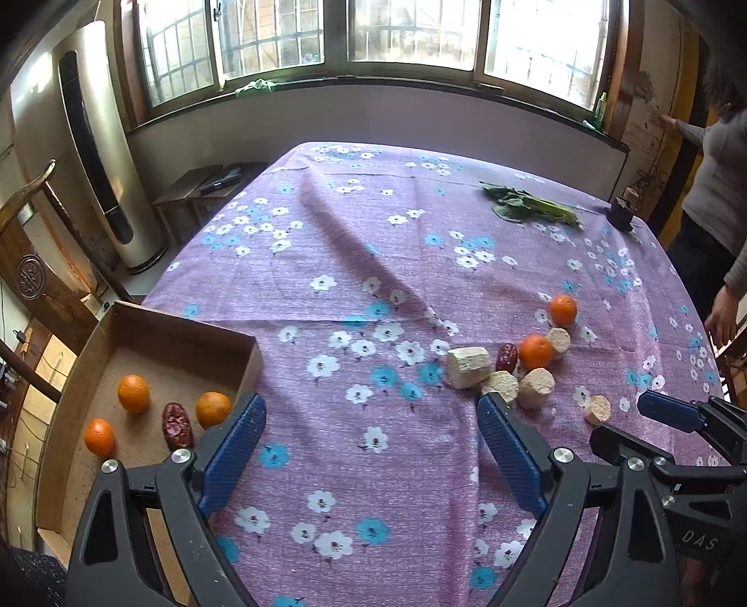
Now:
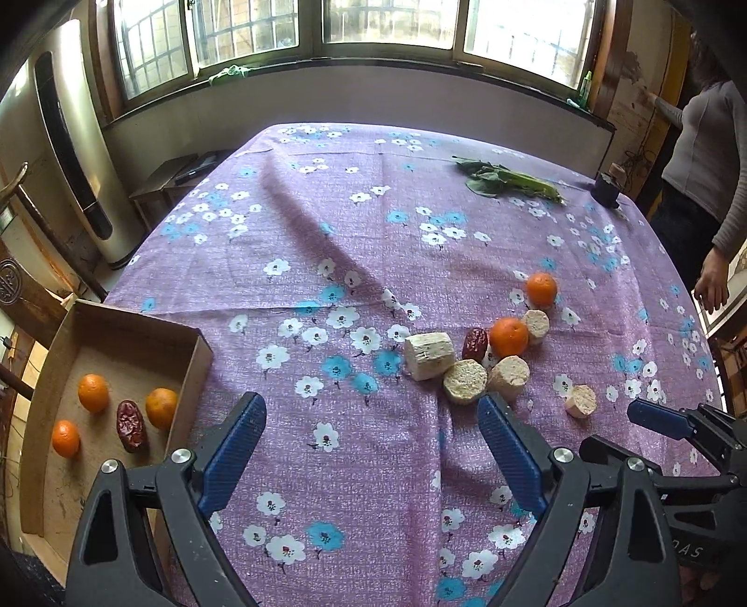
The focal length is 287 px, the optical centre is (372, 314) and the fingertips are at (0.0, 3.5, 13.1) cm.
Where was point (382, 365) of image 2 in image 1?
[425, 375]
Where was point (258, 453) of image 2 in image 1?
[311, 455]
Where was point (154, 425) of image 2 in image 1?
[203, 427]
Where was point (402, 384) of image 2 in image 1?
[443, 392]
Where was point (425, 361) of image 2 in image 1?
[467, 372]
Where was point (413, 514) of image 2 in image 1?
[453, 507]
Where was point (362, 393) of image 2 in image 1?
[409, 400]
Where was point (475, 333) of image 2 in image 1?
[507, 348]
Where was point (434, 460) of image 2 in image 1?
[473, 458]
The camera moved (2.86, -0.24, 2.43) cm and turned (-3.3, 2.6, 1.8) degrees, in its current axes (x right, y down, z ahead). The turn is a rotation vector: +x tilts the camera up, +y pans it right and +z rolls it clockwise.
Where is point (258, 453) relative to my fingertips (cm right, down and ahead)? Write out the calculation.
Same point in image 1: (311, 455)
Lens distortion: too large to triangulate
Depth by eye ~ 17.7 cm
Right of the camera ~ -8.2 cm
Down from the camera ~ 9.9 cm
Offset = (right, down, depth) - fingertips = (-8.2, 9.9, 17.7) - (0.0, 3.5, 13.1) = (-8.2, 6.4, 4.6) cm
Between the fingers? no
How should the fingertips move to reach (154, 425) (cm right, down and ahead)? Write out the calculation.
Same point in image 1: (203, 427)
Lens distortion: too large to triangulate
Depth by eye ~ 16.1 cm
Right of the camera ~ -16.8 cm
Down from the camera ~ 8.5 cm
Offset = (right, down, depth) - fingertips = (-16.8, 8.5, 16.1) - (0.0, 3.5, 13.1) = (-16.8, 5.0, 3.0) cm
Between the fingers? no
